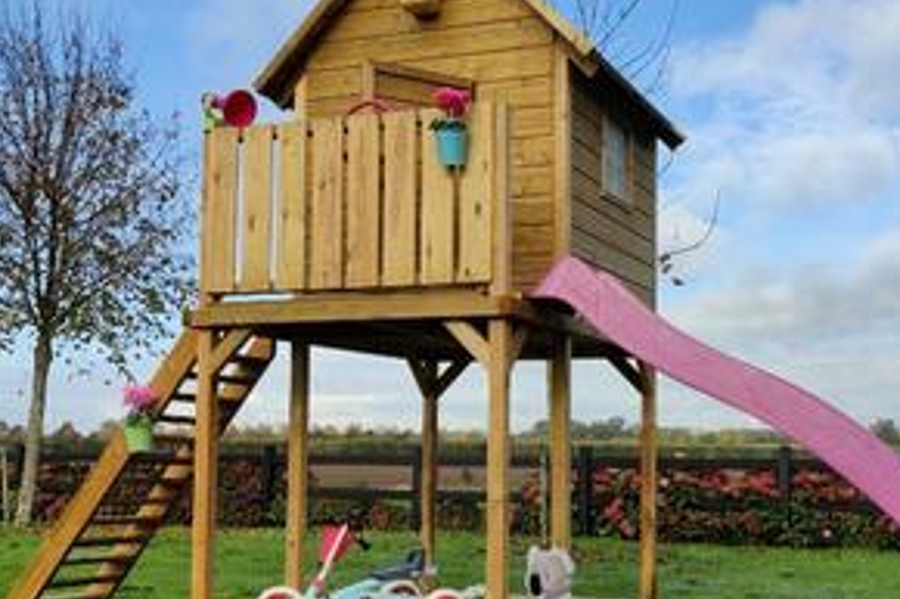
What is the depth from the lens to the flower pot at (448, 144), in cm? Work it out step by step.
Edge pixels: (450, 119), (450, 170)
Real size across the line of sight ≈ 31.9 cm
Apparent size = 170 - 119 = 51 px
Focal length ≈ 1200 px
Distance from the camera = focal length · real size / apparent size = 1200 · 31.9 / 51 = 750.6 cm
